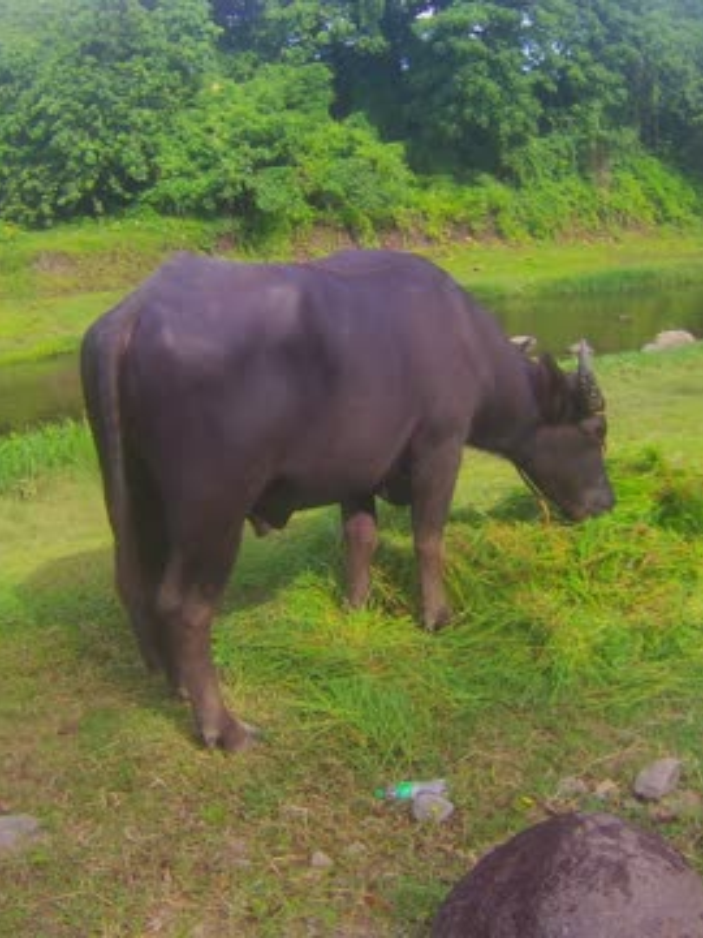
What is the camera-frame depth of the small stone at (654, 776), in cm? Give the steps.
Edge pixels: (634, 795), (682, 763)
True size across the view ~ 20.0 cm
Size in the image = sqrt((682 - 634)**2 + (795 - 763)**2) = 58 px
Focal length ~ 1140 px
Distance from the camera = focal length * true size / size in the image = 1140 * 20.0 / 58 = 393.1 cm
